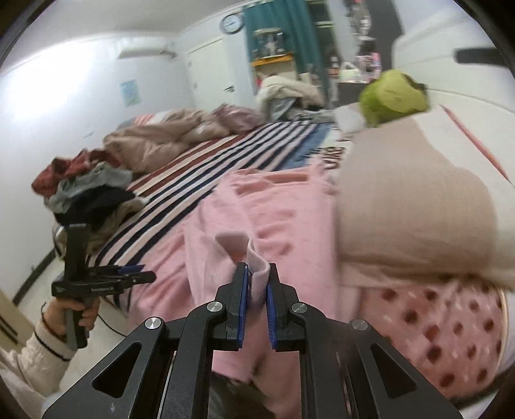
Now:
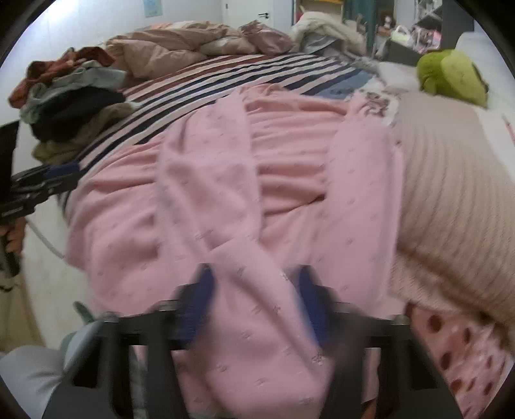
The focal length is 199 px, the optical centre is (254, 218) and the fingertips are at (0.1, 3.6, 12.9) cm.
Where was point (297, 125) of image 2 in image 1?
[275, 197]
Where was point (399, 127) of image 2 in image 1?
[342, 176]
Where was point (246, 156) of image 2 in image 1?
[246, 228]
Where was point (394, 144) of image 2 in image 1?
[329, 195]
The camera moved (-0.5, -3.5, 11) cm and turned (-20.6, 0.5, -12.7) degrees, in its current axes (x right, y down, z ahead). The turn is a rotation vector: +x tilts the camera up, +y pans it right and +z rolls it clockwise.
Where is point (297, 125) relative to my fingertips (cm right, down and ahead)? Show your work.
Match in image 1: (275, 197)
Lens distortion: too large to triangulate
Depth by eye ≈ 26.9 cm
Right of the camera ≈ 6.6 cm
Down from the camera ≈ -13.9 cm
From the fingertips = (right, down, depth) - fingertips = (6.6, -13.9, 26.9) - (0.1, 3.6, 12.9) = (6.5, -17.5, 14.0) cm
Between the fingers? no
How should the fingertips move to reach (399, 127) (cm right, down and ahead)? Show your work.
Match in image 1: (342, 176)
Lens distortion: too large to triangulate
Depth by eye ≈ 19.4 cm
Right of the camera ≈ 19.7 cm
Down from the camera ≈ -12.3 cm
From the fingertips = (right, down, depth) - fingertips = (19.7, -12.3, 19.4) - (0.1, 3.6, 12.9) = (19.6, -15.9, 6.5) cm
Between the fingers? no
